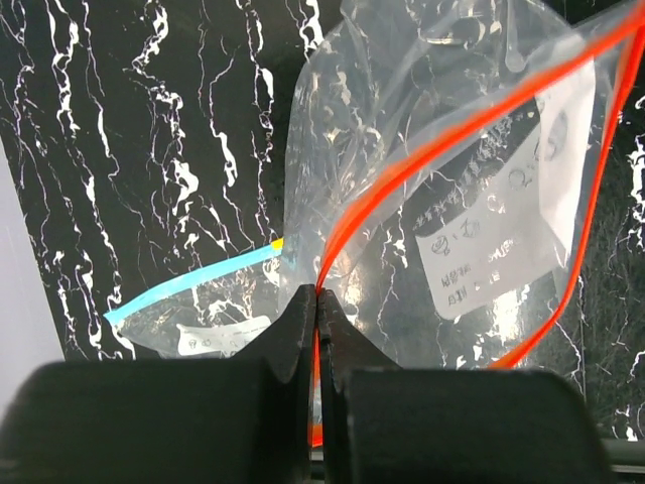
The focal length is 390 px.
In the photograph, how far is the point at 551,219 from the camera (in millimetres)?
308

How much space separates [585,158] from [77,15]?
49.6 centimetres

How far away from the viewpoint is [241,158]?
384mm

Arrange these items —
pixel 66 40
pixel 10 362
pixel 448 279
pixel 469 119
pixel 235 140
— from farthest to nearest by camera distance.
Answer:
pixel 10 362
pixel 66 40
pixel 235 140
pixel 448 279
pixel 469 119

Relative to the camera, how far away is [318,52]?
0.345m

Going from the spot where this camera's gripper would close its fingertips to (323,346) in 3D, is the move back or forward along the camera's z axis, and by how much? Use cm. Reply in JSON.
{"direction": "back", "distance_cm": 5.5}

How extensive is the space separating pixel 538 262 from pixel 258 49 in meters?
0.308

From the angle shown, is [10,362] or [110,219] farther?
[10,362]

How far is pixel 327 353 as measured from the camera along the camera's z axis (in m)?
0.088

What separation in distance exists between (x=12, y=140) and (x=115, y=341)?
0.265 meters

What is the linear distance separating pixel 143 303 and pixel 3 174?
0.804 ft

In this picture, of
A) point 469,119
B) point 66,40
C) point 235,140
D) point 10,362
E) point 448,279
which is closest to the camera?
point 469,119

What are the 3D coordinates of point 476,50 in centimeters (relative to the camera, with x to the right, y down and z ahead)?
(12.2, -15.6, 31.2)

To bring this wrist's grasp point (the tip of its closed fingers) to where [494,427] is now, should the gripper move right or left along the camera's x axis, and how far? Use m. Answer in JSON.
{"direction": "right", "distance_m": 0.016}

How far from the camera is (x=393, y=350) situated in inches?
15.02

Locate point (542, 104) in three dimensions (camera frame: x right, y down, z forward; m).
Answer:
(0.166, -0.108, 0.296)

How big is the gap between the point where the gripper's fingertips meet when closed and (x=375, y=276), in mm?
228

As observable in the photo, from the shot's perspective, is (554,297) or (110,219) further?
(110,219)

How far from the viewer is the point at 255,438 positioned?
3.9cm

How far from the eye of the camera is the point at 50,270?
0.480 m

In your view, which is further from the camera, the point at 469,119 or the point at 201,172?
the point at 201,172

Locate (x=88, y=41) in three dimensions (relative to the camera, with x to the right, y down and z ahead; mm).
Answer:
(-245, -212, 404)

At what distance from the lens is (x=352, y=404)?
34 mm

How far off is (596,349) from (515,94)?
0.225 metres

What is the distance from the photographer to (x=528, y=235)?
12.41 inches

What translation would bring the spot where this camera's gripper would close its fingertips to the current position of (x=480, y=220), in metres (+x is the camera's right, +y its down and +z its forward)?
(0.132, -0.040, 0.177)

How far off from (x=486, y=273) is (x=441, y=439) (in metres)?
0.332
